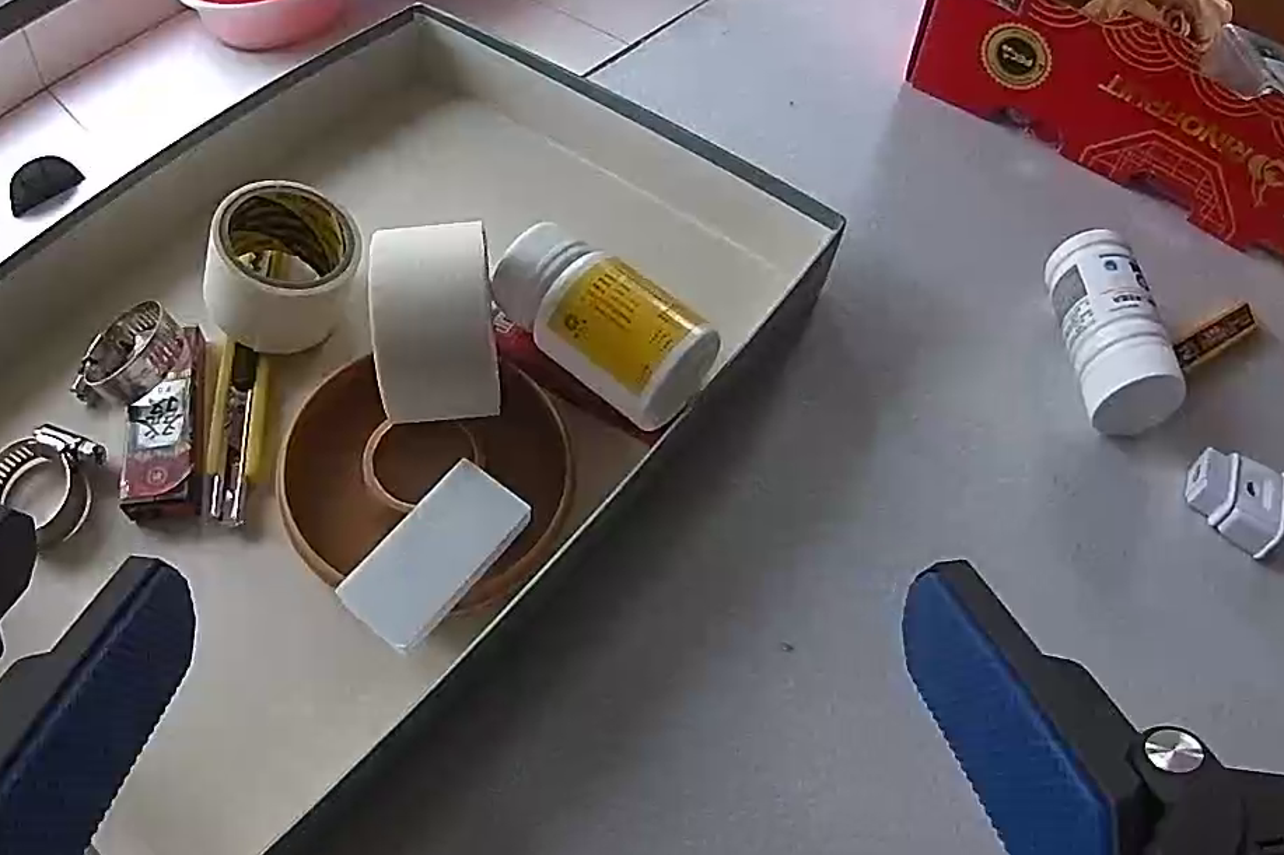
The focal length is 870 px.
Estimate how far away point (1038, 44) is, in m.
0.334
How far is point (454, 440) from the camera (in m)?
0.239
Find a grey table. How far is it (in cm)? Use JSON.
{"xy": [749, 761], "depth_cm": 20.1}
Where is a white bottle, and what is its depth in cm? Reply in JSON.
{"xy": [1113, 330], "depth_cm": 25.2}
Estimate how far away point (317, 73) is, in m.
0.332
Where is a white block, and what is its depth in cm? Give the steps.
Pixel: (430, 554)
Endpoints: (401, 522), (469, 588)
Apparent span = sqrt((469 - 401)^2 + (588 - 522)^2) = 95 px
Actual span: about 2.4 cm
Depth = focal length * actual span / apparent span = 870 * 2.4 / 95 = 22.0 cm
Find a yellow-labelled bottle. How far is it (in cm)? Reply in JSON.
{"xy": [609, 321], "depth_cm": 23.1}
